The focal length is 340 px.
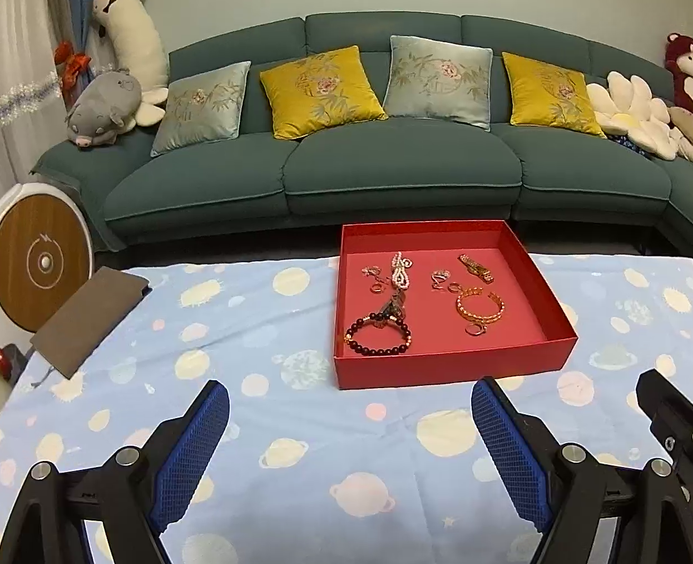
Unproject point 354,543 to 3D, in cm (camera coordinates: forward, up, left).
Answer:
(20.5, -19.6, -0.5)

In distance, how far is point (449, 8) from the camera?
46.90 inches

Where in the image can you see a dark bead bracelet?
(377, 337)

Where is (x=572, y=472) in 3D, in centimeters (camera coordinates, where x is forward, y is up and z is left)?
(5.9, -4.4, -5.3)

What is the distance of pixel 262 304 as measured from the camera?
0.435 m

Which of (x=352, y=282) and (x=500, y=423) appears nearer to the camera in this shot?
(x=500, y=423)

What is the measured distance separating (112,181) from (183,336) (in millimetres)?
1041

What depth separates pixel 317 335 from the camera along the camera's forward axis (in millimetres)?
384

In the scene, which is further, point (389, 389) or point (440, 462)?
point (389, 389)

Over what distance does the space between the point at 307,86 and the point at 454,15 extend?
80.6 centimetres

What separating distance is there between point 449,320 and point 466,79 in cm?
112.5

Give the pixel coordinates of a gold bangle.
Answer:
(480, 305)

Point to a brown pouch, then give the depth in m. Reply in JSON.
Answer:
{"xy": [88, 314], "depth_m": 0.425}

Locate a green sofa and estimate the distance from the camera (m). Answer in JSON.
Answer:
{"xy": [395, 168], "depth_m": 0.914}

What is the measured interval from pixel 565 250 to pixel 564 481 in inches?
52.11

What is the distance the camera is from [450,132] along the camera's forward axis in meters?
1.022

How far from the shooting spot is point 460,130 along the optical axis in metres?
1.052

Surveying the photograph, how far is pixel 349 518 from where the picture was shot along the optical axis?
0.222 m

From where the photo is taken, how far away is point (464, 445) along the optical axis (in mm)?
262

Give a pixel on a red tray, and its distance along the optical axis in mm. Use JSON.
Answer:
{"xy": [453, 359], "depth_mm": 291}

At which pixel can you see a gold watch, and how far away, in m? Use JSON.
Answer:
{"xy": [475, 266], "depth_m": 0.447}

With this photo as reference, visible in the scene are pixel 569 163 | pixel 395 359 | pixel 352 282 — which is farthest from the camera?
pixel 569 163

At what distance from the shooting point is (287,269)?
48.7 centimetres
